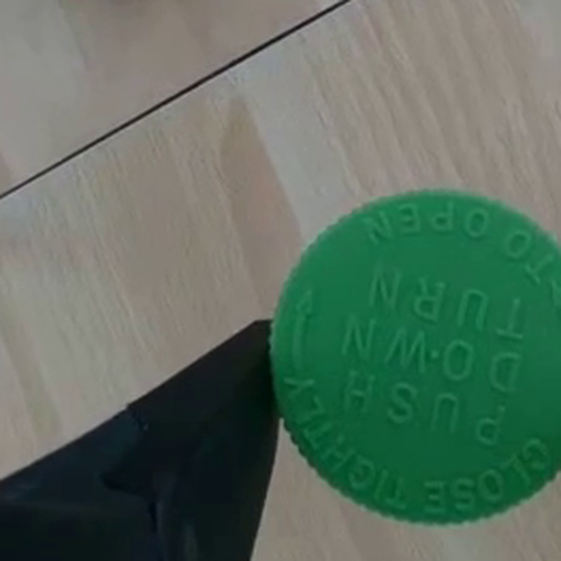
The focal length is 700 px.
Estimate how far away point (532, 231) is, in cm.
8.9
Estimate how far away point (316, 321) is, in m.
0.09
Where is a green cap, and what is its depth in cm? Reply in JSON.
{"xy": [438, 344], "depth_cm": 8.8}
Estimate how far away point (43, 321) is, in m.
0.22
